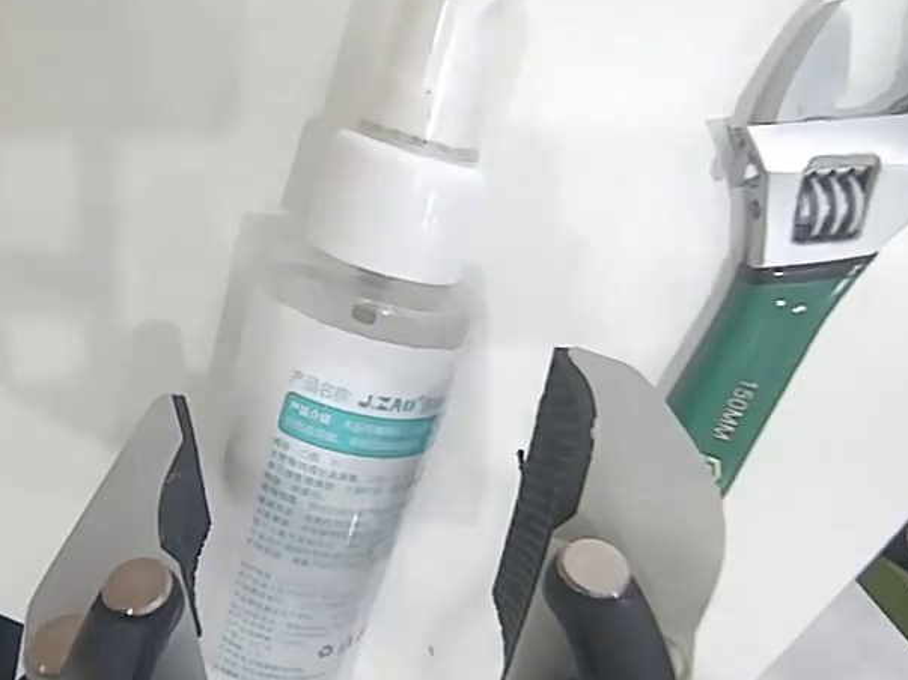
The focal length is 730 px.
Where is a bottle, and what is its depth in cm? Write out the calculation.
Location: (360, 315)
Edge pixels: (248, 313), (450, 378)
Span in the image = sqrt((450 - 248)**2 + (378 - 313)**2) = 212 px
Real span ~ 3.6 cm
Distance from the camera = focal length * real span / span in the image = 730 * 3.6 / 212 = 12.4 cm
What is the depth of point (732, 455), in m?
0.144
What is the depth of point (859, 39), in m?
0.119
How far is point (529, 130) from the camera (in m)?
0.132
